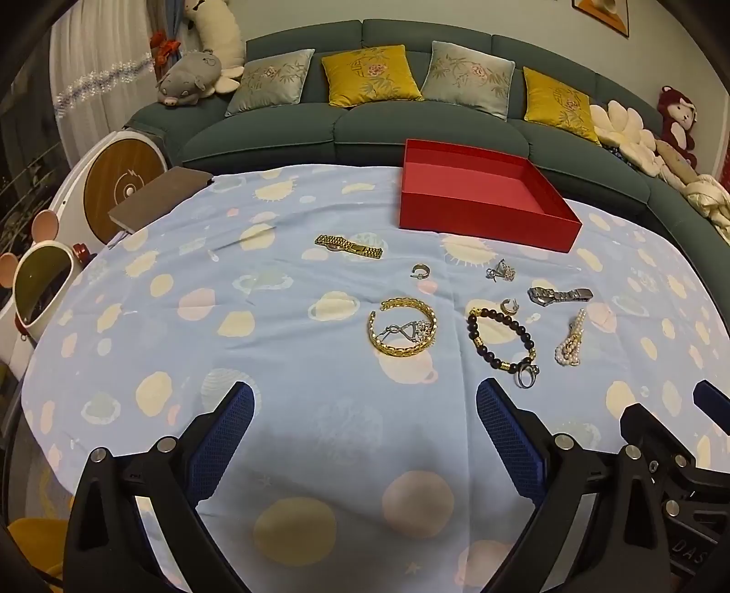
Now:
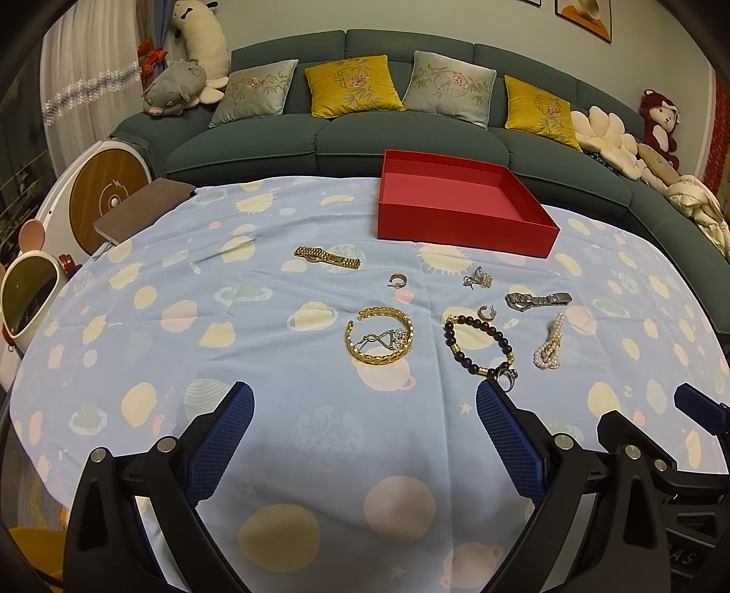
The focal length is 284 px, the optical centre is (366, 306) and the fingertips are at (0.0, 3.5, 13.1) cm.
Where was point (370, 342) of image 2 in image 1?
[392, 333]
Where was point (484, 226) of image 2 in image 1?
[507, 219]
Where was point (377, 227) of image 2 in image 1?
[399, 217]
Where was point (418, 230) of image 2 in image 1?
[441, 220]
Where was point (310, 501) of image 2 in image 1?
[328, 495]
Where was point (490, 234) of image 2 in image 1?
[513, 227]
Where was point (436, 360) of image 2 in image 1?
[459, 353]
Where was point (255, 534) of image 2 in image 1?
[270, 528]
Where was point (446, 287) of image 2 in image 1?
[470, 278]
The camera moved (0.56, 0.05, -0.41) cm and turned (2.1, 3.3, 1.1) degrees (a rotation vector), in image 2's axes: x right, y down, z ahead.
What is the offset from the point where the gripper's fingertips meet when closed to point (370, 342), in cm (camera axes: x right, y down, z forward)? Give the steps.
In image 1: (392, 333)
Lens distortion: small
Corrected for the turn = (392, 333) rotated by (-2.1, -3.3, -1.1) degrees = (376, 343)
Parallax in x = 376 - 370 = 6 px, too small to triangulate
Depth by eye: about 23.5 cm
Right of the camera = (x - centre x) * depth / focal length = (370 - 366) * 23.5 / 284 = 0.3 cm
Down from the camera = (y - centre y) * depth / focal length = (342 - 306) * 23.5 / 284 = 3.0 cm
Offset = (right, down, depth) - fingertips = (0.3, 3.0, 23.5) - (0.0, 3.5, 13.1) = (0.3, -0.5, 10.4) cm
Would the fingertips close on that exact spot? no
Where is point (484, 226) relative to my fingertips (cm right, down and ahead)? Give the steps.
In image 1: (507, 219)
Lens distortion: too large to triangulate
Depth by eye: about 30.7 cm
Right of the camera: about 14.0 cm
Down from the camera: about -9.5 cm
Offset = (right, down, depth) - fingertips = (14.0, -9.5, 30.7) - (0.0, 3.5, 13.1) = (14.0, -13.0, 17.6) cm
Would the fingertips close on that exact spot? no
